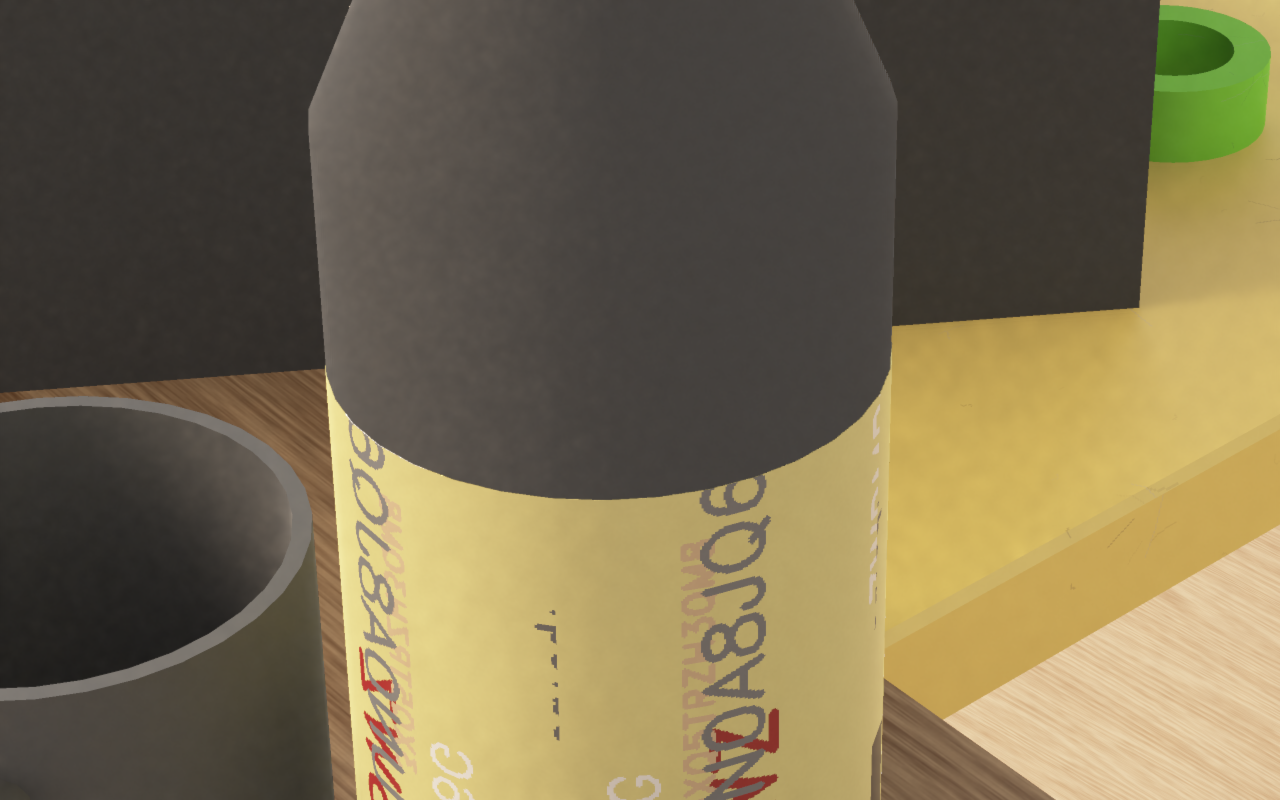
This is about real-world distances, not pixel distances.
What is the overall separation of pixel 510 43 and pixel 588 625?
3.07 inches

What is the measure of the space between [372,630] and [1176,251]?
0.374 metres

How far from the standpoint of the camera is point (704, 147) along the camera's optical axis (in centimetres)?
41.0

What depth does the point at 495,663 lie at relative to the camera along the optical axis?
44.5cm

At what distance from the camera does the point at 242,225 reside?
73.1 cm

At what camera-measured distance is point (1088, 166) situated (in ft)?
2.455

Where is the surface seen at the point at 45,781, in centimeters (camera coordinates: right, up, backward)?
(-8.5, -5.5, -48.9)

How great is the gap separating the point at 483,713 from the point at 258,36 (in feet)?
0.951

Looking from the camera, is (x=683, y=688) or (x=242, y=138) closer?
(x=683, y=688)

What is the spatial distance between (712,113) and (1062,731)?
1.339 metres

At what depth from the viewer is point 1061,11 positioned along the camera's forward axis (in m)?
0.728

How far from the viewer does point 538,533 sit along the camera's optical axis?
16.99 inches

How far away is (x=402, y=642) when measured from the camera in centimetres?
45.4

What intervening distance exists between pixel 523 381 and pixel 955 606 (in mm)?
267

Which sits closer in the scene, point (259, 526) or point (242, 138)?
point (259, 526)

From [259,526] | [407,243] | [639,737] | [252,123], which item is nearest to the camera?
[407,243]

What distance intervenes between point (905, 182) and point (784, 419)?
0.321m

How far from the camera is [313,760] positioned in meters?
0.527

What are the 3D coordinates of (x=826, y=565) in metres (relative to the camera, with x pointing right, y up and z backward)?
(0.024, -0.022, -0.448)

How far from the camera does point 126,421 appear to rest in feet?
1.806

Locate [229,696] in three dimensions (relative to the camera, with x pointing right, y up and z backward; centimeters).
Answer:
(-6.0, -4.3, -49.9)

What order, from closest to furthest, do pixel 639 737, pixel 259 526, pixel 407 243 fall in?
pixel 407 243
pixel 639 737
pixel 259 526
